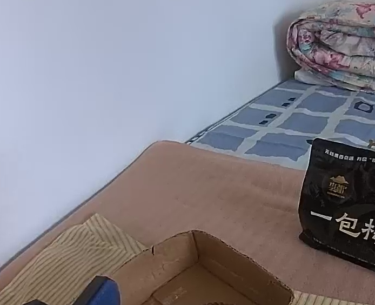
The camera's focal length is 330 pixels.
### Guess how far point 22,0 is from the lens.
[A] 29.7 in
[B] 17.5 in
B

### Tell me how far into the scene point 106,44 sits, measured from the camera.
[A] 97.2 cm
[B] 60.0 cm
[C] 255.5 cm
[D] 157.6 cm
B

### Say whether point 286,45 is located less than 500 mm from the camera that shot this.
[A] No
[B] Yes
A

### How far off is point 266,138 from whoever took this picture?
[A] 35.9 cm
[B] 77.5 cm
B

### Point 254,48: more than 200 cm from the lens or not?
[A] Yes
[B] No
B

